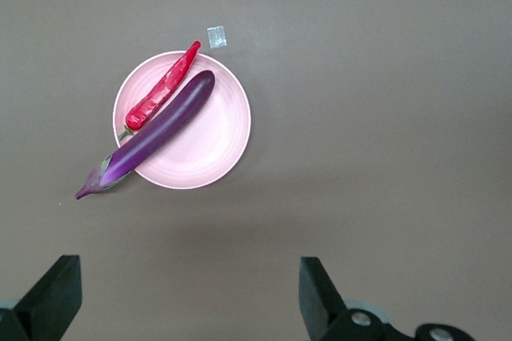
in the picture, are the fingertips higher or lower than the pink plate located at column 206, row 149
lower
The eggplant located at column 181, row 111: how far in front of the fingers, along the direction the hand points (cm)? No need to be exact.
34
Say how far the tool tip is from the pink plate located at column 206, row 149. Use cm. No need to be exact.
38
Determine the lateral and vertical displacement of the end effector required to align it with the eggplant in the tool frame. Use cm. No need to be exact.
4 to the left / 5 up
